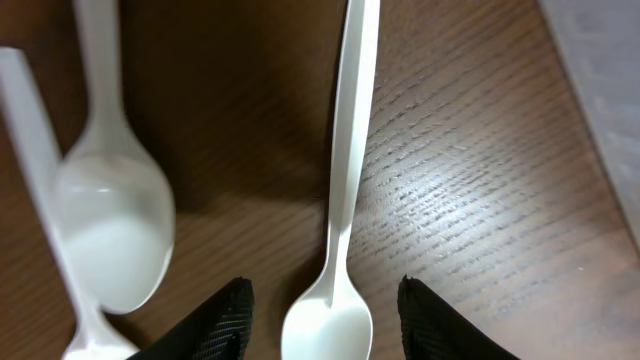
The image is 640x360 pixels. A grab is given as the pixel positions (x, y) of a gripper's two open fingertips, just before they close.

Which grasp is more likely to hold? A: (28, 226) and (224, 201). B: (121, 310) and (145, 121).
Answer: A

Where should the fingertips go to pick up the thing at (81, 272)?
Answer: [[36, 206], [208, 198]]

